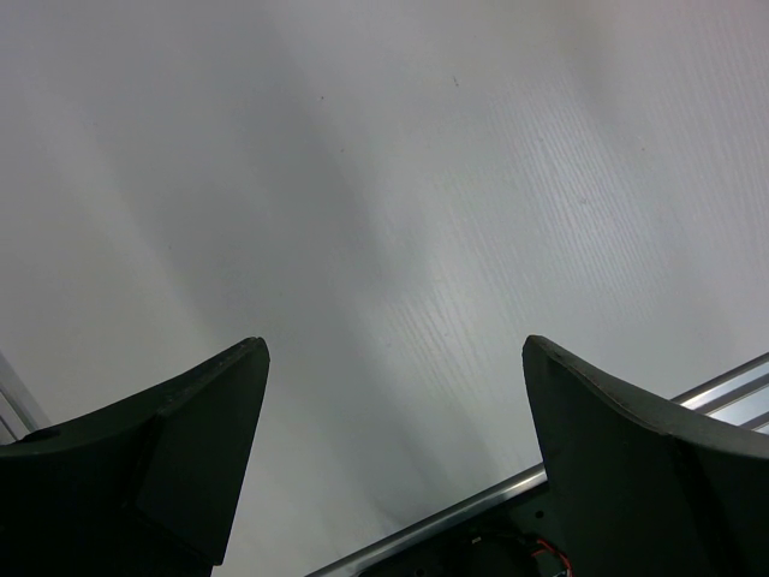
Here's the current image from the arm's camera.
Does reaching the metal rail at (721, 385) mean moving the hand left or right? right
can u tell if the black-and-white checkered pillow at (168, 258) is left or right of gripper not in this picture
